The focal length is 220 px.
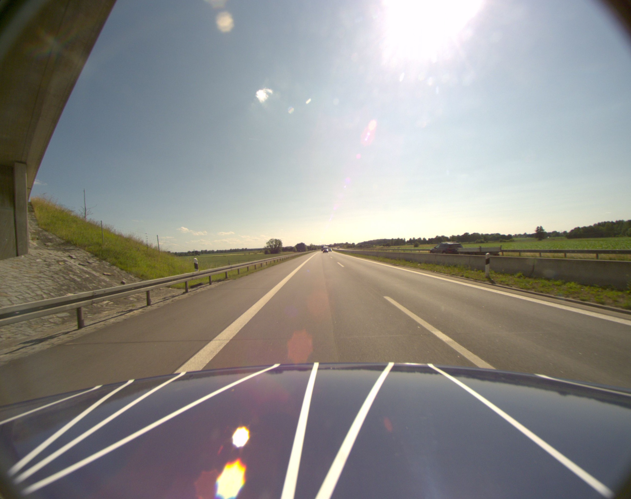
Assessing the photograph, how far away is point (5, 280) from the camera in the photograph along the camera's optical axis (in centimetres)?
825

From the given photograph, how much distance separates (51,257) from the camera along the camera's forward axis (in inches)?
429

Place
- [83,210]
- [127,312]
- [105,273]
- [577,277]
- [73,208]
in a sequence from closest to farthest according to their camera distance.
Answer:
[577,277], [127,312], [105,273], [73,208], [83,210]

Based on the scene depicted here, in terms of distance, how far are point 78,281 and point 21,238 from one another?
3.10 meters

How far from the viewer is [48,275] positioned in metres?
9.57

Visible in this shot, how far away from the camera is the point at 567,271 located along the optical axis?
7142 mm

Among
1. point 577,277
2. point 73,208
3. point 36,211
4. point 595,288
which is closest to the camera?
point 595,288

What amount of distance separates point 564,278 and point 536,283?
714mm

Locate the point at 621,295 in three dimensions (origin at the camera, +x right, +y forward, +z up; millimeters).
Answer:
(7895, 5738, -1124)

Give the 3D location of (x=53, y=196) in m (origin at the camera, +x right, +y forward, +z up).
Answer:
(-18.13, 15.28, 3.80)

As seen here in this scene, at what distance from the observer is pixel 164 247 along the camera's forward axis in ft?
57.4

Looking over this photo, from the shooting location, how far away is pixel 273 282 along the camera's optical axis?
37.9 feet

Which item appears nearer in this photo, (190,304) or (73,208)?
(190,304)

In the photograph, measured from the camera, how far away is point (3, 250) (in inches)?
370

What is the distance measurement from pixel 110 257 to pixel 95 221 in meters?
6.22

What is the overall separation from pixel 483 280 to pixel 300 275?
30.5 ft

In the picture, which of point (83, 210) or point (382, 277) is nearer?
point (382, 277)

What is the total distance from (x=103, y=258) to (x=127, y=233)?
5.50 m

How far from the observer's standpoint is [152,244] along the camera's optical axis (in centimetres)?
1816

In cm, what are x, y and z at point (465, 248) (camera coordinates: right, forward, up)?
(1419, 2111, 33)

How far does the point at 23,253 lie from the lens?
10.1 metres

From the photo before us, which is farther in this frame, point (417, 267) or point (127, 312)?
point (417, 267)

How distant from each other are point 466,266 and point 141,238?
23853 mm
